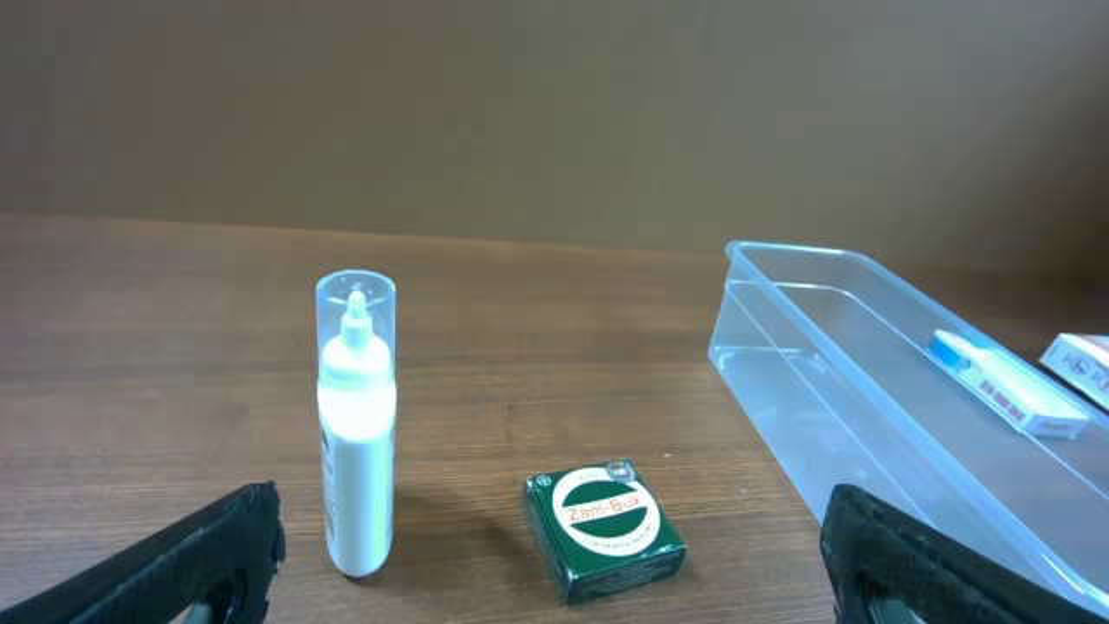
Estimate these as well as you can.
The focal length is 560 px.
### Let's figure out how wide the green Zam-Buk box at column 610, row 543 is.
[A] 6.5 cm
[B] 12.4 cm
[A]

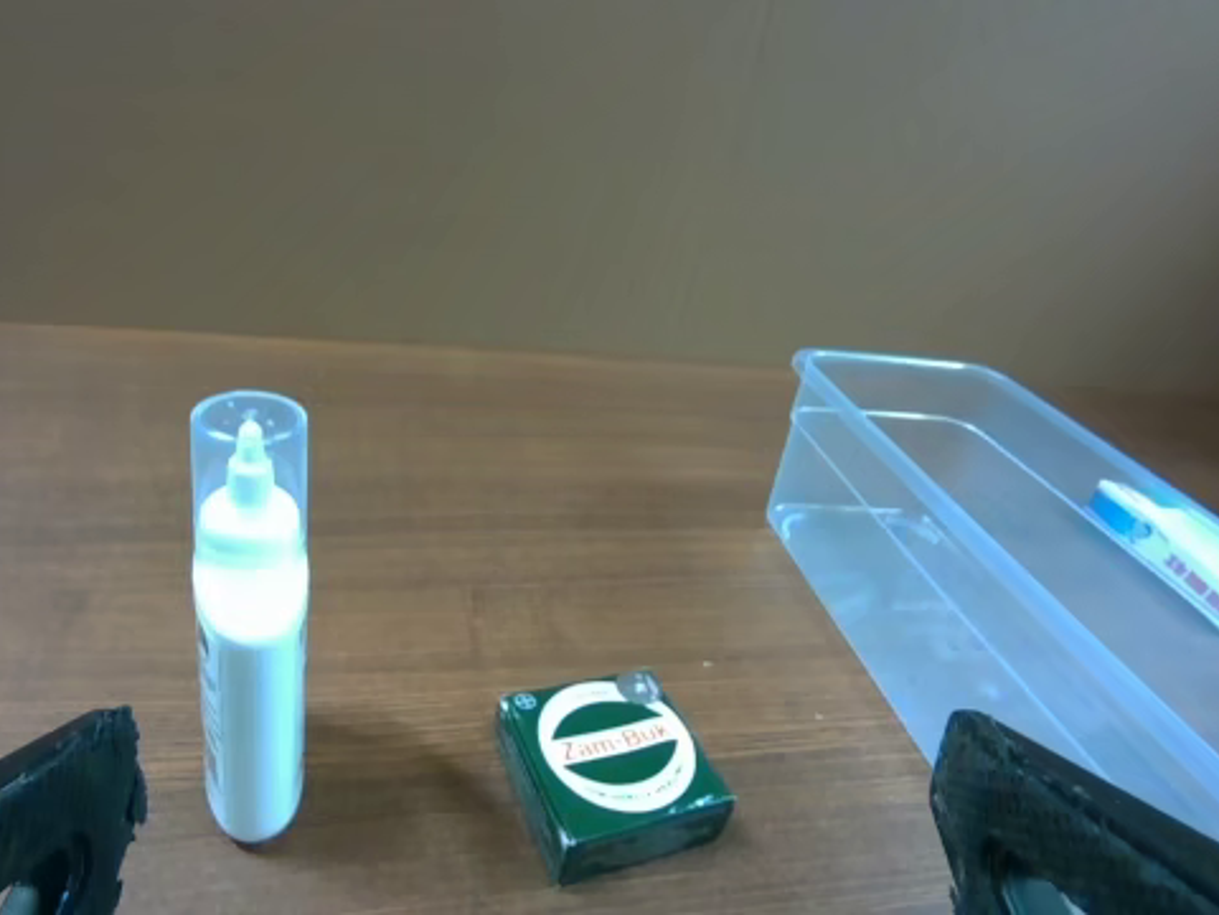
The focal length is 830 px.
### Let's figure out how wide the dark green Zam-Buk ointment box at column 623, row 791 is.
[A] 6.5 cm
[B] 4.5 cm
[A]

